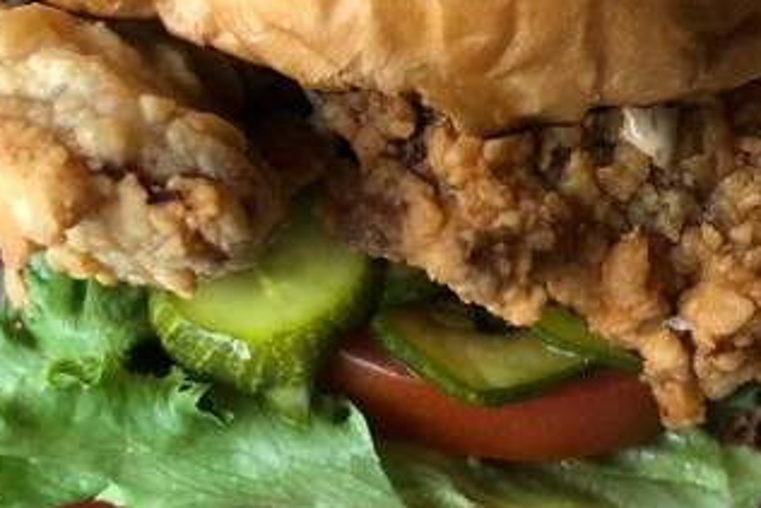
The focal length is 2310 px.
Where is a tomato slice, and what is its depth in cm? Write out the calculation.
Location: (492, 429)
Edges: (319, 386), (656, 429)
Apparent span = √((656 - 319)² + (429 - 386)²) = 340 px
Physical span ≈ 4.3 cm
Depth = focal length · physical span / apparent span = 2310 · 4.3 / 340 = 29.2 cm
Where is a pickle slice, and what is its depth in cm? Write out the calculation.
Location: (270, 314)
Edges: (184, 367), (374, 258)
Apparent span = √((374 - 184)² + (367 - 258)²) = 219 px
Physical span ≈ 2.7 cm
Depth = focal length · physical span / apparent span = 2310 · 2.7 / 219 = 28.5 cm
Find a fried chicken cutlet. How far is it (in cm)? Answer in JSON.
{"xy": [66, 123], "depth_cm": 25.3}
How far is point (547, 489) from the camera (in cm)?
30.4
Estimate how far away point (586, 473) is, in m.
0.307
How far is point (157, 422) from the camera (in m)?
0.289
